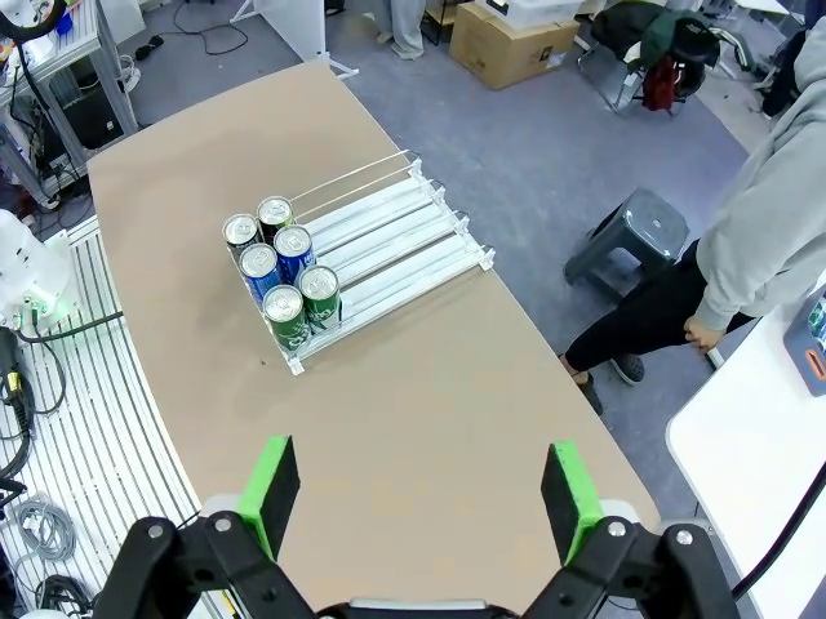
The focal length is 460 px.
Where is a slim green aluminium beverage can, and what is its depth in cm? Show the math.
Pixel: (316, 283)
Endpoints: (305, 302), (339, 292)
Apparent size = √((339 - 305)² + (302 - 292)²) = 35 px
Real size ≈ 4.6 cm
Distance from the camera = focal length · real size / apparent size = 460 · 4.6 / 35 = 60.5 cm
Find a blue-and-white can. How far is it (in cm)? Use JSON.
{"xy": [260, 261], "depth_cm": 59.3}
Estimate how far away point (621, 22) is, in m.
1.91
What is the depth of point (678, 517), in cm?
153.0
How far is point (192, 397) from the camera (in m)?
0.66
